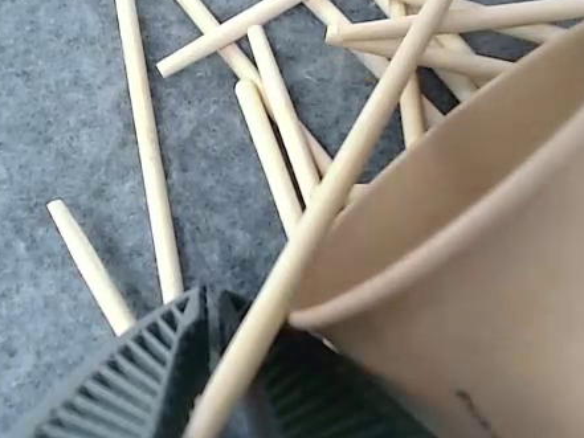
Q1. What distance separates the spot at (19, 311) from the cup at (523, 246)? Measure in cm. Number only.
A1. 12.8

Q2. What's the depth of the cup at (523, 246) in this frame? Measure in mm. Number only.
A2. 75

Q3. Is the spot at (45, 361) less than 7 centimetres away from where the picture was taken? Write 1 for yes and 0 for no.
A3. 0

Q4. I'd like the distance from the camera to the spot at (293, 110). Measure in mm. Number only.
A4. 160

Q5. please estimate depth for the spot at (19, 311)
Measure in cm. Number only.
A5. 15.3

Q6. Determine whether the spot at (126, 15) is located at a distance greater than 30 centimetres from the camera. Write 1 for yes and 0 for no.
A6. 0

